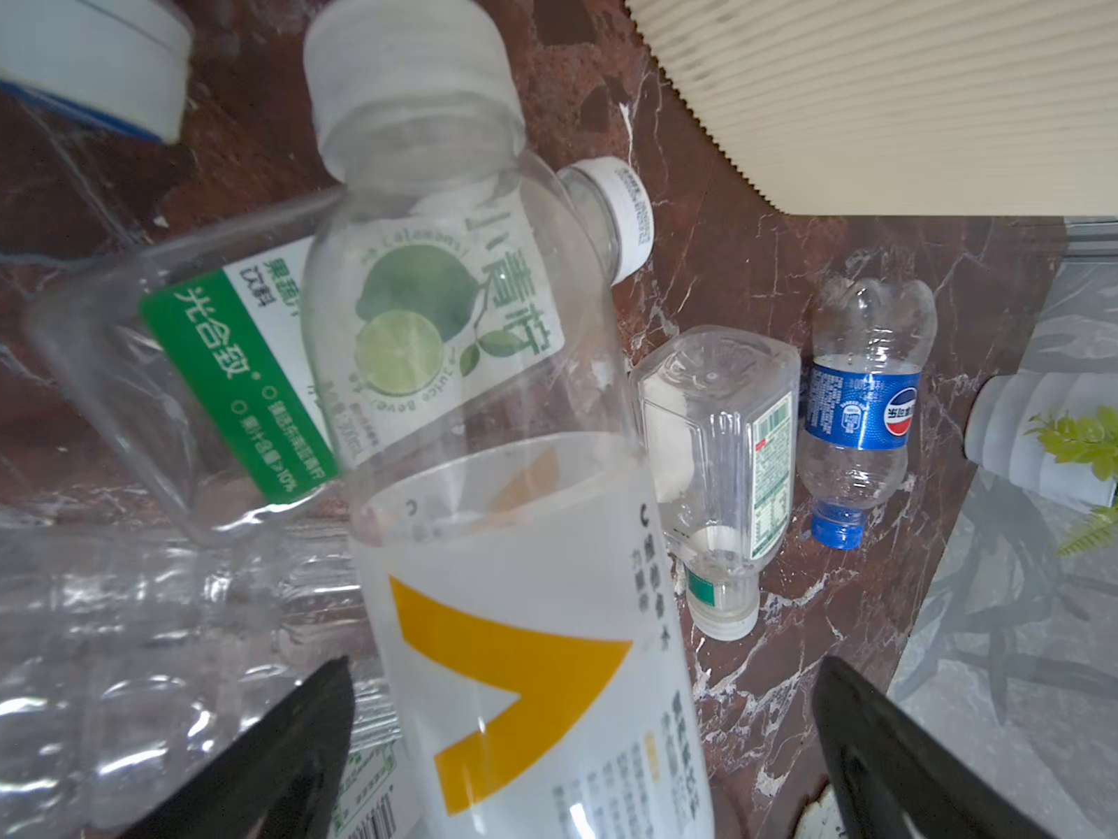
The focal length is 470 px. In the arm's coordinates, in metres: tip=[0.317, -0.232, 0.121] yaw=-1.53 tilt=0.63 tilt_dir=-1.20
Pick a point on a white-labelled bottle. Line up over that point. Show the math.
White-labelled bottle: at (529, 655)
Where the gripper would land: (577, 690)
Offset right in the picture ≈ -0.013 m
Offset up in the picture ≈ 0.018 m
Picture right, in the arm's axes = (cos(yaw), sin(yaw)) = (cos(-1.53), sin(-1.53)) = (0.041, -0.999)
Picture up, in the arm's axes = (-sin(yaw), cos(yaw)) = (0.999, 0.041)
Move = offset right × picture right + offset up × picture up = -0.013 × (0.041, -0.999) + 0.018 × (0.999, 0.041) = (0.017, 0.014) m
New position = tip + move = (0.317, -0.232) + (0.017, 0.014) = (0.334, -0.218) m
Distance to move = √(0.017² + 0.014²) = 0.022 m
Lined up to begin with (within 0.02 m)? 0.022 ≥ 0.02, so no
